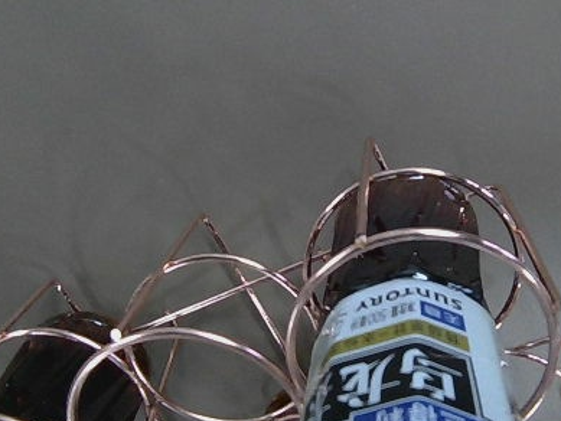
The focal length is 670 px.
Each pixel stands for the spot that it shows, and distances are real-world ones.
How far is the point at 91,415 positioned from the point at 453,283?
183 mm

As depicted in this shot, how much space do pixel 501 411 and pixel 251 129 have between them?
0.678 ft

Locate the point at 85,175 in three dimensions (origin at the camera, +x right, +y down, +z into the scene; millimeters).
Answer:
(-96, -17, 339)

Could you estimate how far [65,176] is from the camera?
339 millimetres

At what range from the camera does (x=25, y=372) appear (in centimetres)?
30.0

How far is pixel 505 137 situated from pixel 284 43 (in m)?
0.121

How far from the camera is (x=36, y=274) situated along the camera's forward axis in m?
0.353

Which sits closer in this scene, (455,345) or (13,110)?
(455,345)

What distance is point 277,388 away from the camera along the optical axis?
375 mm

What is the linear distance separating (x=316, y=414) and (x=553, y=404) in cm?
26.7

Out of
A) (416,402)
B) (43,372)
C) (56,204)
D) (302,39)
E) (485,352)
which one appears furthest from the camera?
(56,204)

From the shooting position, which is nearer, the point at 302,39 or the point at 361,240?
the point at 361,240

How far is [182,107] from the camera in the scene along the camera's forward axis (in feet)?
1.084

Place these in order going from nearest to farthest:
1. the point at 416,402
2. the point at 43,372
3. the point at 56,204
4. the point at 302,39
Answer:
the point at 416,402
the point at 43,372
the point at 302,39
the point at 56,204

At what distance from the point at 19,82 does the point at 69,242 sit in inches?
3.18

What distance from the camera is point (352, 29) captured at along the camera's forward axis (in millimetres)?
321

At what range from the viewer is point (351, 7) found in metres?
0.319

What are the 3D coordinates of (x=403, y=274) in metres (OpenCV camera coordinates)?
(0.038, 0.020, 0.206)

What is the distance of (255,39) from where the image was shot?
1.057ft

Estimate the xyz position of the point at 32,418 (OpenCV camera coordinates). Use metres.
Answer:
(-0.100, 0.085, 0.274)

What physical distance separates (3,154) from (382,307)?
224mm

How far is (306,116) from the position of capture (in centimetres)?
33.3

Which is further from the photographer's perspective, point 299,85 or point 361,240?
point 299,85
